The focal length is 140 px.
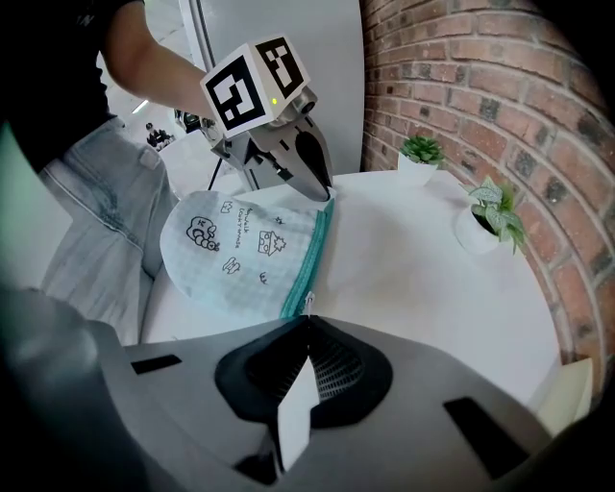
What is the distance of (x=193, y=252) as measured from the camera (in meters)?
0.126

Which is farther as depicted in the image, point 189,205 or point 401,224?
point 401,224

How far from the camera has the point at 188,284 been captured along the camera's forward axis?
119 mm

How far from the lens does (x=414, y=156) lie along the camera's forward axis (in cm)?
16.7

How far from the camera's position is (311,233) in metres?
0.148

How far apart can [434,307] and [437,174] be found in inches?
11.65

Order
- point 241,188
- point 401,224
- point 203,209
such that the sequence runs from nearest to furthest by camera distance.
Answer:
point 203,209, point 401,224, point 241,188

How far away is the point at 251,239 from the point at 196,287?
2.98 inches

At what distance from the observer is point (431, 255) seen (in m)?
0.135

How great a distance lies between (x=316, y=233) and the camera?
5.87 inches

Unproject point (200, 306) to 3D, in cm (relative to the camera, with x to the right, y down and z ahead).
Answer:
(-11.6, 6.5, 12.6)

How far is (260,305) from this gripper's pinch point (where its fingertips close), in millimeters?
35

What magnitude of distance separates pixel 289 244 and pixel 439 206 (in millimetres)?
234

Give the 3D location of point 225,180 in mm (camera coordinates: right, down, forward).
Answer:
(-663, -511, 988)

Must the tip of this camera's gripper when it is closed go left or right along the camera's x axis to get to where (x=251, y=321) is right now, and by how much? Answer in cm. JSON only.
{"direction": "left", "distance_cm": 4.3}

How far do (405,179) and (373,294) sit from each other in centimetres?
21.2

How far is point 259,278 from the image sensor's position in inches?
4.95

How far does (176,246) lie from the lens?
0.387ft

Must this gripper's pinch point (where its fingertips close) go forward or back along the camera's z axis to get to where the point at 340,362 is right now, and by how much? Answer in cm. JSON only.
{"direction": "back", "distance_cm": 4.7}

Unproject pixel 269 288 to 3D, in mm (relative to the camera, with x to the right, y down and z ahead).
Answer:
(-35, 38, 121)

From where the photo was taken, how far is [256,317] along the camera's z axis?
11.1 cm

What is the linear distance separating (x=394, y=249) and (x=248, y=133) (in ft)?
0.610

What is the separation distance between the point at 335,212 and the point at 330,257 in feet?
0.232

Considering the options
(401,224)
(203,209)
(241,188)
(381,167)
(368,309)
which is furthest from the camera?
(241,188)

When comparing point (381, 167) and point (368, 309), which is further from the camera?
point (381, 167)

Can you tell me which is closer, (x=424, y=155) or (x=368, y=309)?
(x=368, y=309)

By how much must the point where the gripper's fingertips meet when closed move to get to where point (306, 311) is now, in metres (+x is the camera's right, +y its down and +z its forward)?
(0.004, 0.005, 0.012)
